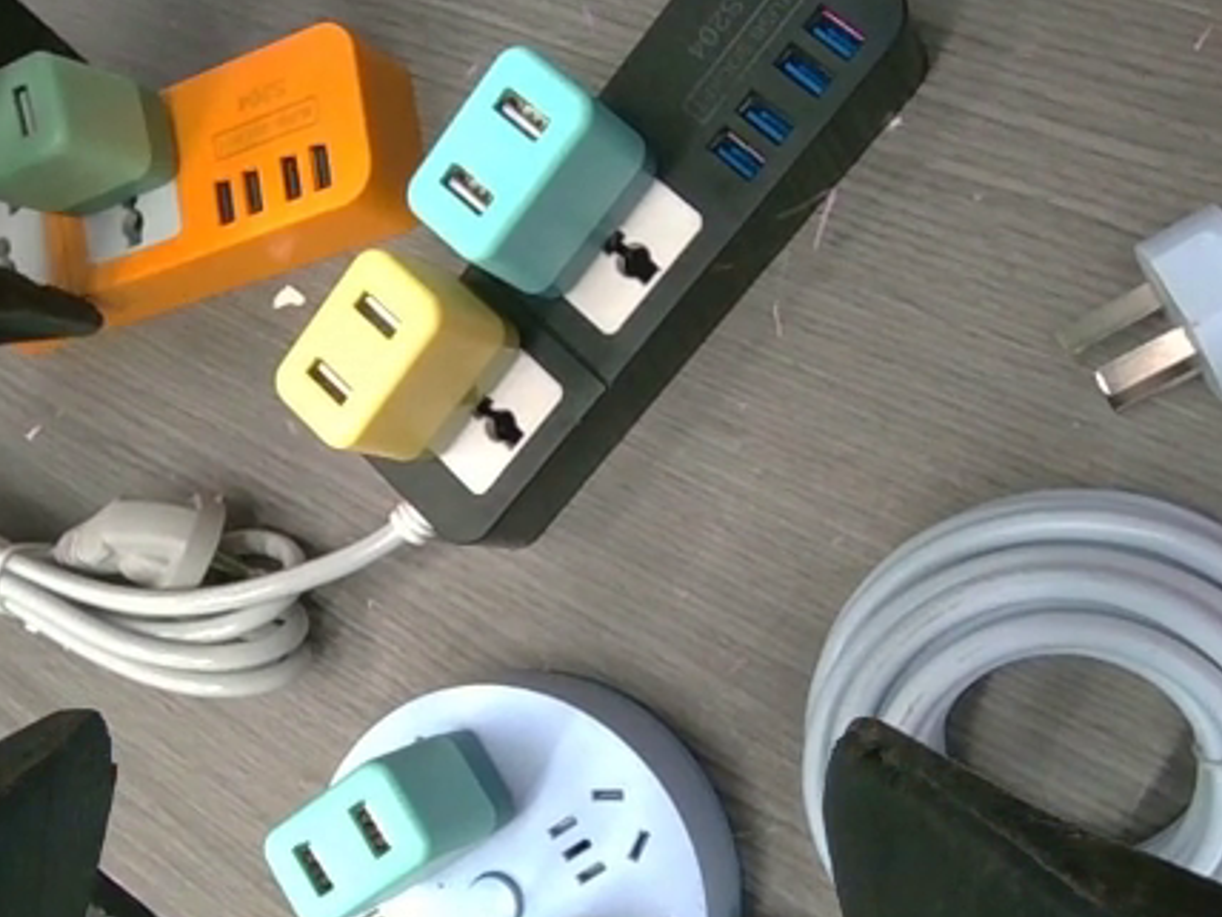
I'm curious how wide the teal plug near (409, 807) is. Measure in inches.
1

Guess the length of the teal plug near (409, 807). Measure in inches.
2

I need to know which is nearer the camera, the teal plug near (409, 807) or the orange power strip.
teal plug

